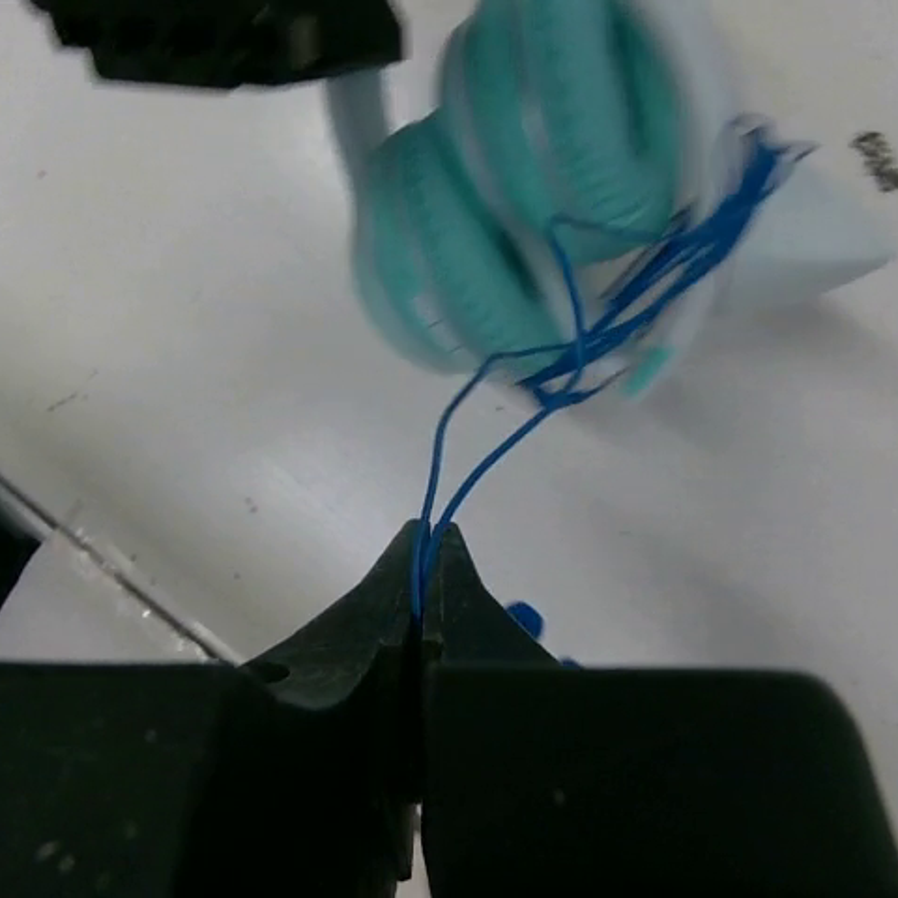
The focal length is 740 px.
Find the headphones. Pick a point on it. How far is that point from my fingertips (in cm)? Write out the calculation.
Where the fingertips would meet: pixel (430, 538), depth ≈ 14.9 cm
Headphones: pixel (569, 139), depth ≈ 17.8 cm
Forward = object depth − fingertip depth = 17.8 − 14.9 = 2.9 cm
Right of the fingertips ≈ 3.2 cm
Down from the fingertips ≈ -9.3 cm
Straight-line distance = √(forward² + right² + down²) = √(2.9² + 3.2² + (-9.3)²) = 10.3 cm
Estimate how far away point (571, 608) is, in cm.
36.1
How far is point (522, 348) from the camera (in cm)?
21.1
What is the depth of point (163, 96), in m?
0.379
